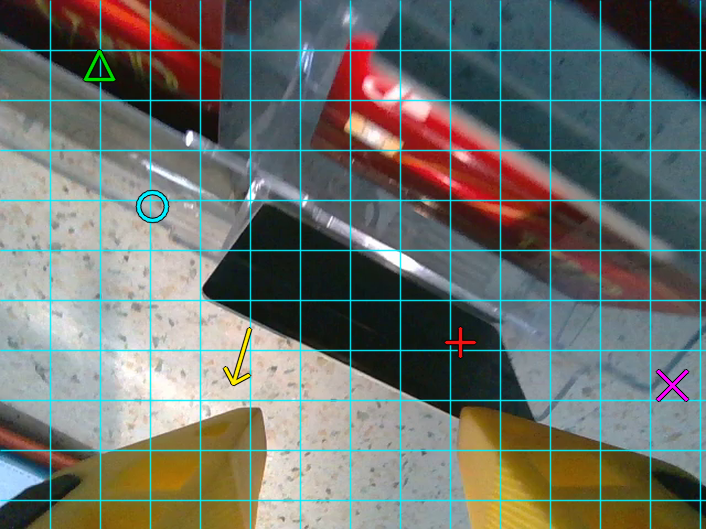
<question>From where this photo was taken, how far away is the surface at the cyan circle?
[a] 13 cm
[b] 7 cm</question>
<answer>[a] 13 cm</answer>
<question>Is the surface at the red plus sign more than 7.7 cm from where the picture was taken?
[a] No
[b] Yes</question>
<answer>[b] Yes</answer>
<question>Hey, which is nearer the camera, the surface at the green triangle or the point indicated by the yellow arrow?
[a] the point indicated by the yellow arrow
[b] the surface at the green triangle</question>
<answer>[b] the surface at the green triangle</answer>
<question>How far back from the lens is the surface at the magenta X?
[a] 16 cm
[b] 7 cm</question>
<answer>[a] 16 cm</answer>
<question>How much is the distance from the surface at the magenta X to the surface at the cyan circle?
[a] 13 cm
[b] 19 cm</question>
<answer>[b] 19 cm</answer>
